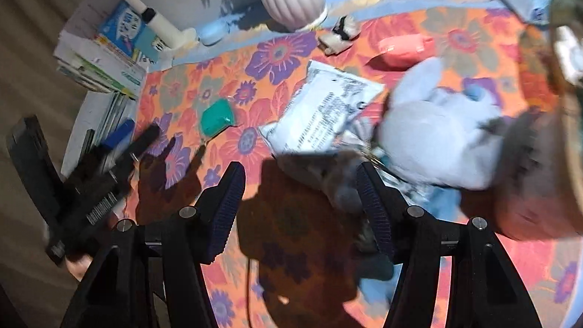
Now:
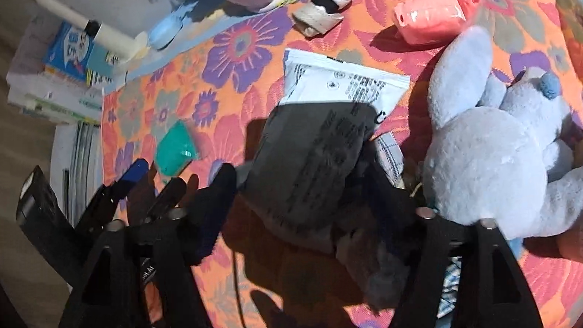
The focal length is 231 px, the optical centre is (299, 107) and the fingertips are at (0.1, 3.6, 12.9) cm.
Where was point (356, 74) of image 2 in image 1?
[349, 77]
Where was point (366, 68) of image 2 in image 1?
[359, 77]
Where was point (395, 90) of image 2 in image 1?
[373, 90]
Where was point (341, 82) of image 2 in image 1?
[339, 79]
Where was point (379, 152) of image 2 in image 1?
[357, 125]
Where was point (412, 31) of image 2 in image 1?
[391, 57]
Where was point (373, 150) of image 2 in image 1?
[354, 124]
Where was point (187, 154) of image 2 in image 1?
[227, 120]
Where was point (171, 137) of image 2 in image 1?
[214, 108]
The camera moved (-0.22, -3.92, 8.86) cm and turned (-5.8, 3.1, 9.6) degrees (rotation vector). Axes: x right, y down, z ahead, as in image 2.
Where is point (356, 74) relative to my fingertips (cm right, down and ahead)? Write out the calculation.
In image 1: (349, 77)
Lens distortion: small
Corrected for the turn = (349, 77) rotated by (5.8, -3.1, -9.6) degrees = (329, 46)
Shift in y = 46 - 74 = -28 px
Pixels from centre = 46 - 107 = -61 px
Depth = (focal length * move down - pixels from centre * move ahead) / shift = (231 * (-3.92) - (-61) * 8.86) / (-28) = (-905.52 - (-540.46)) / (-28) = -365.06 / (-28) = 13.0 cm
Right of the camera = (x - centre x) * depth / focal length = (356 - 299) * 13.0 / 231 = 3.2 cm
Down from the camera = (y - centre y) * depth / focal length = (74 - 107) * 13.0 / 231 = -1.9 cm
From the fingertips = (right, down, depth) - fingertips = (3.2, -1.9, 13.0) - (0.1, 3.6, 12.9) = (3.1, -5.5, 0.1) cm
Between the fingers? no
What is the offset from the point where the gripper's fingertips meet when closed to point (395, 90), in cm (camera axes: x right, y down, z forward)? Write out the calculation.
In image 1: (373, 90)
Lens distortion: small
Corrected for the turn = (373, 90) rotated by (5.8, -3.1, -9.6) degrees = (355, 56)
Shift in x = 355 - 395 = -40 px
Pixels from centre = 355 - 299 = 56 px
Depth = (focal length * move right - pixels from centre * move ahead) / shift = (231 * (-0.22) - 56 * 8.86) / (-40) = (-50.82 - 496.16) / (-40) = -546.98 / (-40) = 13.7 cm
Right of the camera ~ 6.1 cm
Down from the camera ~ -1.1 cm
From the fingertips = (right, down, depth) - fingertips = (6.1, -1.1, 13.7) - (0.1, 3.6, 12.9) = (6.0, -4.7, 0.8) cm
Between the fingers? no
